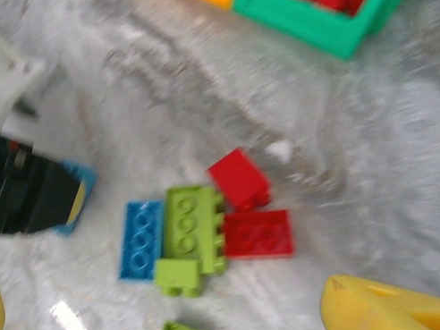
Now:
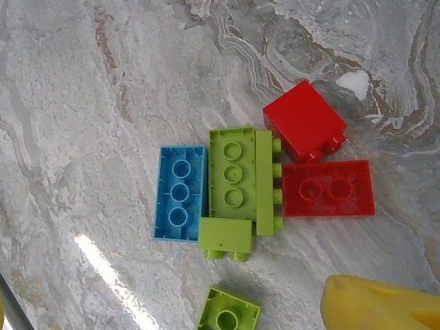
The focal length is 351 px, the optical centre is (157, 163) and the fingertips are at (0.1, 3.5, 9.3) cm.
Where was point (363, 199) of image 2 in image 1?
[285, 241]
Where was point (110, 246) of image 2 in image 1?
[82, 291]
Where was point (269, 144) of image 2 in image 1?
[210, 197]
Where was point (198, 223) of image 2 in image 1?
[155, 264]
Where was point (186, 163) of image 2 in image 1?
[146, 215]
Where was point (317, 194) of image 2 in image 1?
[251, 238]
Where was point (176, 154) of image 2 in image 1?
[138, 208]
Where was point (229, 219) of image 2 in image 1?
[179, 259]
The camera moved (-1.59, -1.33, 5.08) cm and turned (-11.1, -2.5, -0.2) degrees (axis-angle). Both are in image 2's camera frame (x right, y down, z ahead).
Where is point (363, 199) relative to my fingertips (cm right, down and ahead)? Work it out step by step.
Same point in image 1: (285, 241)
Lens distortion: small
Without the rotation = (285, 241) rotated by (11.1, 2.5, 0.2) degrees = (299, 173)
Disparity in x = 299 − 363 = -64 px
Pixels from centre = 299 − 157 = 142 px
Depth = (focal length × move right − pixels from centre × move ahead) / disparity = (351 × (-1.59) − 142 × 5.08) / (-64) = (-558.09 − 721.36) / (-64) = -1279.45 / (-64) = 20.0 cm
Right of the camera ≈ 11.9 cm
Down from the camera ≈ 2.1 cm
Offset = (right, down, depth) − fingertips = (11.9, 2.1, 20.0) − (0.1, 3.5, 9.3) = (11.8, -1.4, 10.7) cm
Between the fingers? no
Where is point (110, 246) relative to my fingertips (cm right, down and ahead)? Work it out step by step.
Same point in image 1: (82, 291)
Lens distortion: small
Without the rotation = (82, 291) rotated by (11.1, 2.5, 0.2) degrees = (101, 217)
Disparity in y = 217 − 246 = -29 px
Pixels from centre = 217 − 163 = 54 px
Depth = (focal length × move down − pixels from centre × move ahead) / disparity = (351 × (-1.33) − 54 × 5.08) / (-29) = (-466.83 − 274.32) / (-29) = -741.15 / (-29) = 25.6 cm
Right of the camera = (x − centre x) × depth / focal length = (110 − 157) × 25.6 / 351 = -3.4 cm
Down from the camera = (y − centre y) × depth / focal length = (246 − 163) × 25.6 / 351 = 6.1 cm
Offset = (right, down, depth) − fingertips = (-3.4, 6.1, 25.6) − (0.1, 3.5, 9.3) = (-3.5, 2.6, 16.3) cm
Between the fingers? no
